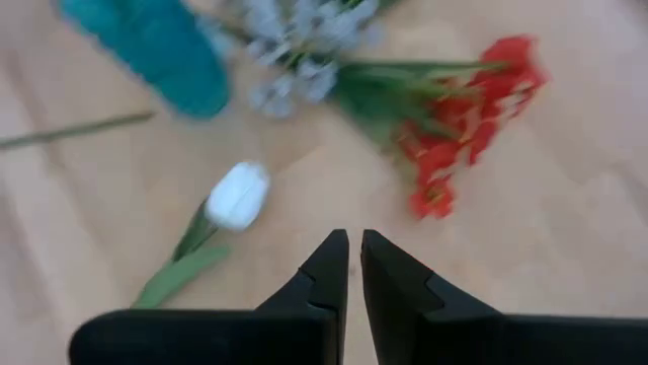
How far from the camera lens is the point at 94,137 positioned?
0.839ft

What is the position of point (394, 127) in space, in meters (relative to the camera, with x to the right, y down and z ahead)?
(0.051, -0.043, 0.243)

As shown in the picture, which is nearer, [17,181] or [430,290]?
[430,290]

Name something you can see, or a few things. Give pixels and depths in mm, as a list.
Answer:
- white rosebud [238, 195]: 214 mm
- pale sprig [294, 41]: 241 mm

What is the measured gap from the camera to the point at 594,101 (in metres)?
0.257

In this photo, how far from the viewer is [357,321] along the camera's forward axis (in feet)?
0.753

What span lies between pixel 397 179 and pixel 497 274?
99 mm

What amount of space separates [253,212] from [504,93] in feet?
0.602

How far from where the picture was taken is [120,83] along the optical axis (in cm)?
26.4

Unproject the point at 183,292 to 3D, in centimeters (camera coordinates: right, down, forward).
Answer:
(-10.2, 7.8, 23.4)

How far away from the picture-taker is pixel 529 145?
9.89 inches

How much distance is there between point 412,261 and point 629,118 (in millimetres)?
288

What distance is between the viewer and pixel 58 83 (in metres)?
0.265

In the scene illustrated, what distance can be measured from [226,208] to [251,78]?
0.114 meters

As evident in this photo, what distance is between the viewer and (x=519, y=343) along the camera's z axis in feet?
0.113

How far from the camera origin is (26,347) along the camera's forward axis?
0.745 feet

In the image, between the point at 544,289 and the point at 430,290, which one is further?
the point at 544,289

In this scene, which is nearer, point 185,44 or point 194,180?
point 185,44
